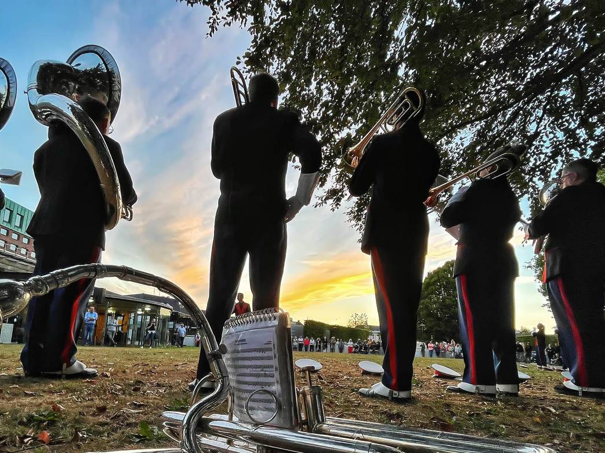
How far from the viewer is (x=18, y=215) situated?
40709mm

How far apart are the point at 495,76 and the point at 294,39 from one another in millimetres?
3913

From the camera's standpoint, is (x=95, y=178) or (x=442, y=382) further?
(x=442, y=382)

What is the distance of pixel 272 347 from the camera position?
2.77 feet

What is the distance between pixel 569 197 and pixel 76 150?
4.66 metres

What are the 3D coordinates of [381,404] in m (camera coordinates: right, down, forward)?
(0.57, 1.29, 2.90)

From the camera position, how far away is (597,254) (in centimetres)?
385

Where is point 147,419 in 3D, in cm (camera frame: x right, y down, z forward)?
(-84, 104, 210)

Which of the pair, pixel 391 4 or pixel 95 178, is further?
pixel 391 4

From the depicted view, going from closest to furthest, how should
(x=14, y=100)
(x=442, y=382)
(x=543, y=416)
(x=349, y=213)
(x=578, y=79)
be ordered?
(x=543, y=416) → (x=14, y=100) → (x=442, y=382) → (x=578, y=79) → (x=349, y=213)

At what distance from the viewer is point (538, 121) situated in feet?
25.0

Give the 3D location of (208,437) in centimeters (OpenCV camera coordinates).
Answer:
(-23, 52, 96)

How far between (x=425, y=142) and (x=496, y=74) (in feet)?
14.2

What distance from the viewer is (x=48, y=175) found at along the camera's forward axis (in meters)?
3.19

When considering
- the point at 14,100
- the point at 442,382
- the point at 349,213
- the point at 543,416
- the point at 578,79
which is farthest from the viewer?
the point at 349,213

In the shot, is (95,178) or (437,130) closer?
(95,178)

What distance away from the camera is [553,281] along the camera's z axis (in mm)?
4001

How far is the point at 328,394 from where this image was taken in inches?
128

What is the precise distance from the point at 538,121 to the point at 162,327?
20078mm

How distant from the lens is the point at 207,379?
106 cm

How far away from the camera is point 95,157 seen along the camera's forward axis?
9.90ft

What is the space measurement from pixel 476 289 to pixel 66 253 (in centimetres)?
365

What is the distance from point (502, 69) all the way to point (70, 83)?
618 cm
